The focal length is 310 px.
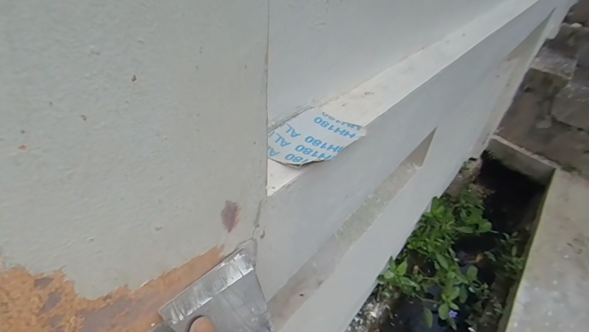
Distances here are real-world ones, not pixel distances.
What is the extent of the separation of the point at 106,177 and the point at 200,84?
6.0cm

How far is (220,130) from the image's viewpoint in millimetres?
176

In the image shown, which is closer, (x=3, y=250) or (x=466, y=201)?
(x=3, y=250)

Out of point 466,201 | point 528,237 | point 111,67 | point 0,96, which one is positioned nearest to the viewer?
point 0,96

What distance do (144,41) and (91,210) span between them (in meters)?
0.077

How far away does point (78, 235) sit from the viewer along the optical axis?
0.458 ft

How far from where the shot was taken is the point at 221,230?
0.224m

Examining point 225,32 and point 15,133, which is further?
point 225,32

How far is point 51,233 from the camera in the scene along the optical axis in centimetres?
13.0

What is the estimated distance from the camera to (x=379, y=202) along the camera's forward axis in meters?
0.946

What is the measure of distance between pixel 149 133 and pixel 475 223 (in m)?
2.392

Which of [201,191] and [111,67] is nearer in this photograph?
[111,67]

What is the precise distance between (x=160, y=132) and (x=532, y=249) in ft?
7.694

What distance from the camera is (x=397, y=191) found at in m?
1.020

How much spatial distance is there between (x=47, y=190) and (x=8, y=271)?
0.037m

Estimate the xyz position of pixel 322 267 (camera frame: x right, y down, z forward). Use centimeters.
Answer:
(7.0, 24.6, 76.2)

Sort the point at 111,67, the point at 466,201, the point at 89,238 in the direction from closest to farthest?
1. the point at 111,67
2. the point at 89,238
3. the point at 466,201

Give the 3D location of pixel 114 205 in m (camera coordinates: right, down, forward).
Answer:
(-0.084, 0.019, 0.146)

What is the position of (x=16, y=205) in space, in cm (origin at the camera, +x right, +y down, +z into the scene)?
(-10.2, 1.4, 11.5)

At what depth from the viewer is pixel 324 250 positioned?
804 mm

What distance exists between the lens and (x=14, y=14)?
3.61 inches

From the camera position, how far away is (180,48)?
0.444 feet

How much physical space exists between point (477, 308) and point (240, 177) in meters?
1.995
